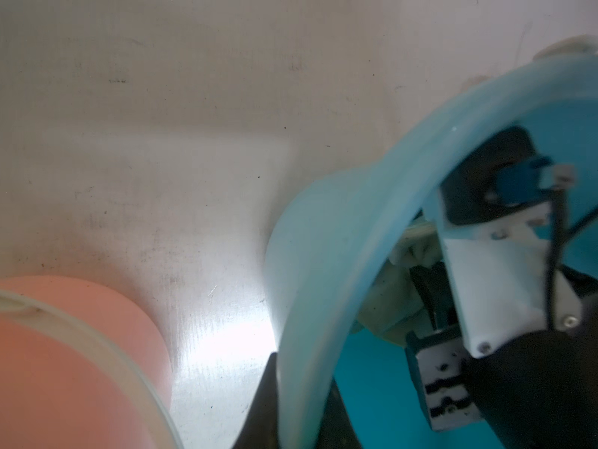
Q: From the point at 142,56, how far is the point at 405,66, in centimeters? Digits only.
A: 24
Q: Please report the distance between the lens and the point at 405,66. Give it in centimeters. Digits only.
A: 26
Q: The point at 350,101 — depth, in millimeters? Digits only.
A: 246
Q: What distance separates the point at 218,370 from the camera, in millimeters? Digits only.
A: 239
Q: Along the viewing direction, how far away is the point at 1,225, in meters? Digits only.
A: 0.18
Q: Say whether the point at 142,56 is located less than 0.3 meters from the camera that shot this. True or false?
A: True
